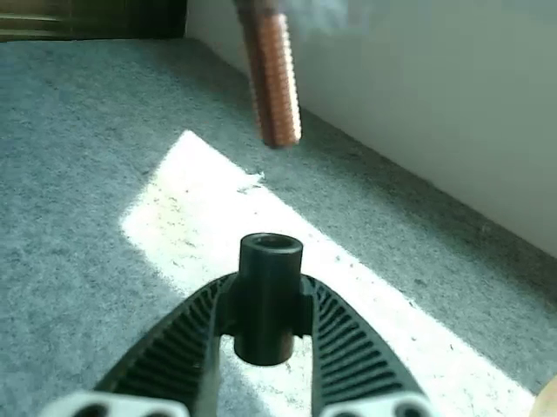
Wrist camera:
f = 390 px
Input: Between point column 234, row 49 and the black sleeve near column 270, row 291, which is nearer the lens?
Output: black sleeve near column 270, row 291
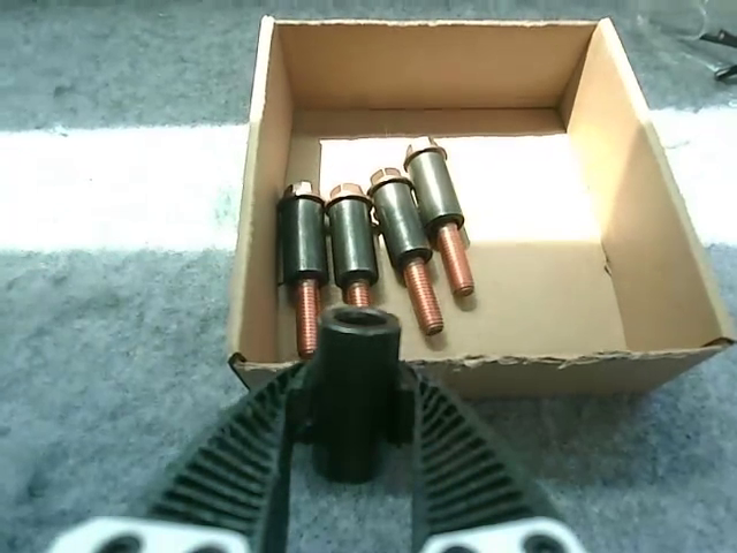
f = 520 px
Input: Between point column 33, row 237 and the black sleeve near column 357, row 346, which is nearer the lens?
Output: black sleeve near column 357, row 346
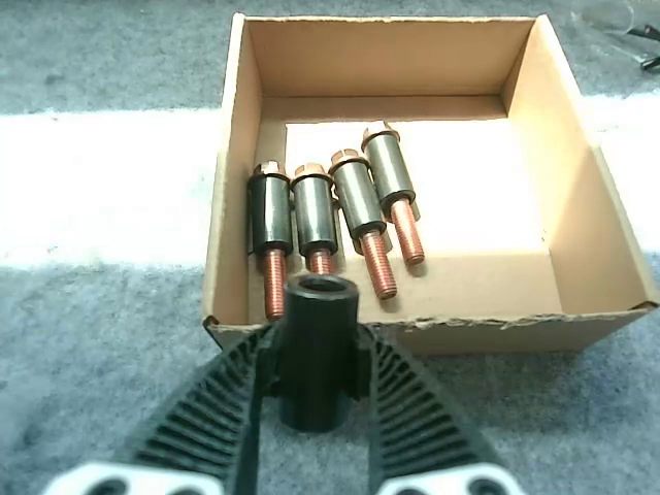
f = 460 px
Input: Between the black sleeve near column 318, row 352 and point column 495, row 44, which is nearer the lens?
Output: black sleeve near column 318, row 352
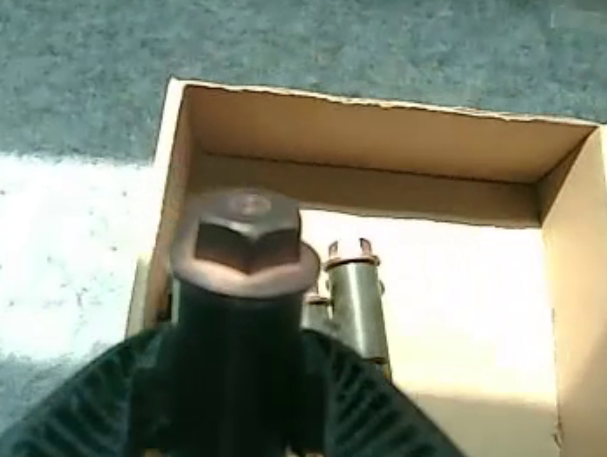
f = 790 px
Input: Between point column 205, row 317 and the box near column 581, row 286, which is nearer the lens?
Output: point column 205, row 317
